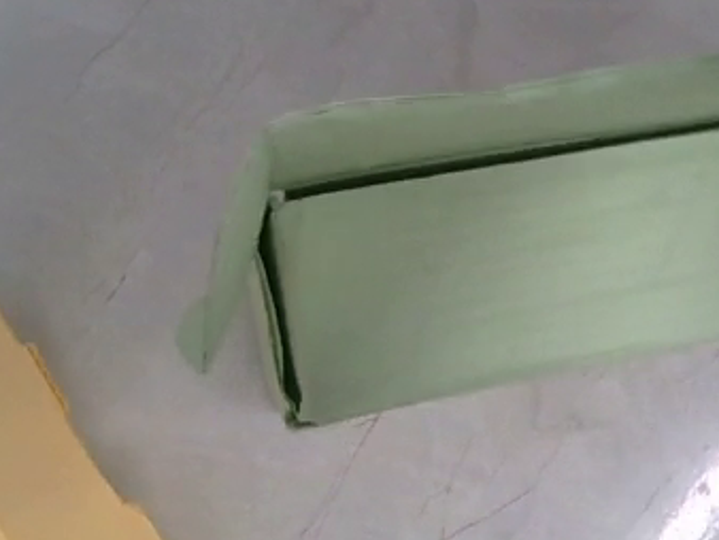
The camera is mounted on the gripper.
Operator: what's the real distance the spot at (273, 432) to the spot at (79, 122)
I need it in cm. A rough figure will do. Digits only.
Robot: 10
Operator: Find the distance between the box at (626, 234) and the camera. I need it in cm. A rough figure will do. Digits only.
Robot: 14
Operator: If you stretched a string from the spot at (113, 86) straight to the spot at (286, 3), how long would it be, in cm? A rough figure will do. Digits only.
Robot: 6
